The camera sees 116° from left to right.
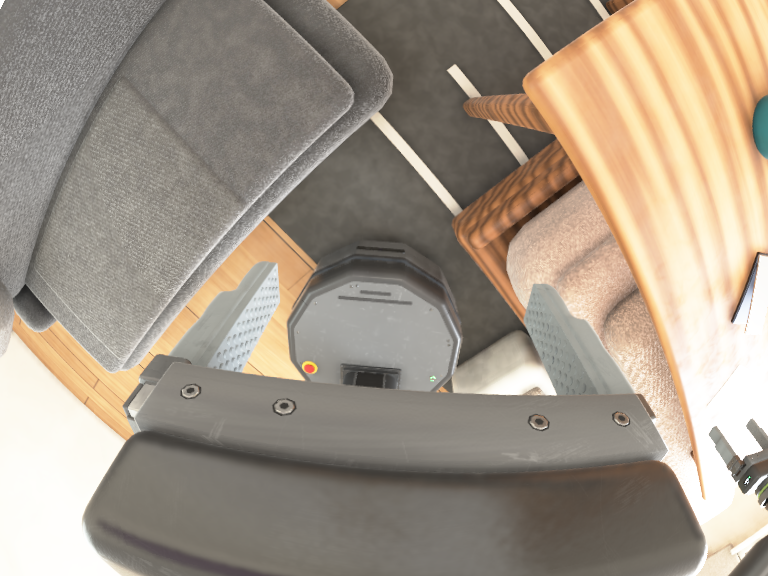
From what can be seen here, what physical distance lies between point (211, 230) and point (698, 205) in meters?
0.94

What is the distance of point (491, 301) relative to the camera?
1.28 meters

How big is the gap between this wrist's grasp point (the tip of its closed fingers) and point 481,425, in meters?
0.10

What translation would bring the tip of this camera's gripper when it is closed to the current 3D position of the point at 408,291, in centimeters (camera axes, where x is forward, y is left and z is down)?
(82.0, -5.4, 0.7)

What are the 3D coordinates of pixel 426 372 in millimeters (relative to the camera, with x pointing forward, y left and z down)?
(1107, -126, 251)

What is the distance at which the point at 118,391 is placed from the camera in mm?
1662

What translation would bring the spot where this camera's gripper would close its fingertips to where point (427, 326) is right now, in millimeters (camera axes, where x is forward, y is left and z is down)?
(867, -110, 103)

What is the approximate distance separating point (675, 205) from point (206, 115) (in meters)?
0.88

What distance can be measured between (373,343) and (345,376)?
0.14 m

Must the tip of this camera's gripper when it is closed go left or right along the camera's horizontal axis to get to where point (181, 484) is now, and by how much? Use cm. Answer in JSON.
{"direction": "left", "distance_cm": 4.2}

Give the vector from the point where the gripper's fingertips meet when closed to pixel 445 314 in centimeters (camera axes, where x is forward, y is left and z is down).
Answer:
(84.9, -15.6, 6.9)

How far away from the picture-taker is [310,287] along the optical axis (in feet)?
3.32

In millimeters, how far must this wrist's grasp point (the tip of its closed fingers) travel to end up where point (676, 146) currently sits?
390

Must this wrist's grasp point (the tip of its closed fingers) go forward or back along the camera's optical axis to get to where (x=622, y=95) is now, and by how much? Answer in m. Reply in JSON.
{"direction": "forward", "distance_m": 0.139}

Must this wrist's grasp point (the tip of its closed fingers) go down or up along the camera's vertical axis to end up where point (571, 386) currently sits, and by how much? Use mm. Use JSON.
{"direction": "down", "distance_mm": 31}

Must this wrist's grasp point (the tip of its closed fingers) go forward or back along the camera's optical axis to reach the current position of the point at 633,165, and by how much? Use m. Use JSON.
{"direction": "forward", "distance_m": 0.172}

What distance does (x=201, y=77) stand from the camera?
683mm

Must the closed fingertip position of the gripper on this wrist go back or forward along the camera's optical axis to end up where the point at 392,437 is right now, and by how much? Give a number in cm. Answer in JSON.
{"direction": "back", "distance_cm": 9.9}

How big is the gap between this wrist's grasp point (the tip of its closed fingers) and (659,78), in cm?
38.3

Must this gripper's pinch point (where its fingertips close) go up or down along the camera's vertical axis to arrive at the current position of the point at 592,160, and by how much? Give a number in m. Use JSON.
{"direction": "up", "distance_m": 0.134}
